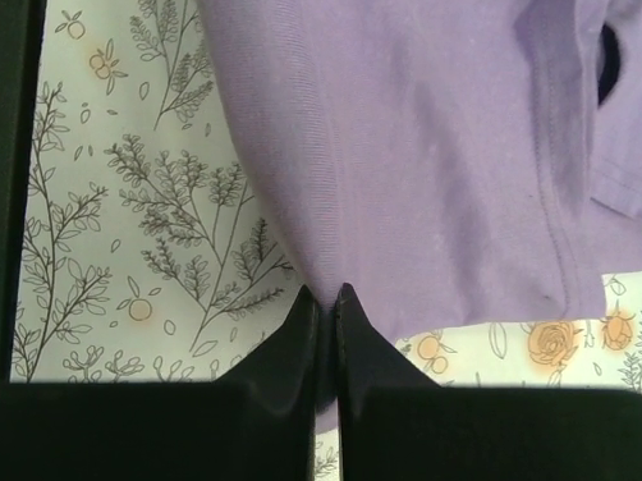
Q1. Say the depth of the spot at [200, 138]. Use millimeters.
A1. 198mm

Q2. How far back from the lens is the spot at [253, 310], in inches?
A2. 8.5in

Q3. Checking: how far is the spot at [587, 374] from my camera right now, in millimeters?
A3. 257mm

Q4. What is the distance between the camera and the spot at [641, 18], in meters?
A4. 0.208m

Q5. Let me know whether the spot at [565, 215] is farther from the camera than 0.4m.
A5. No

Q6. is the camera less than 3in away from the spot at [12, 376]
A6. No

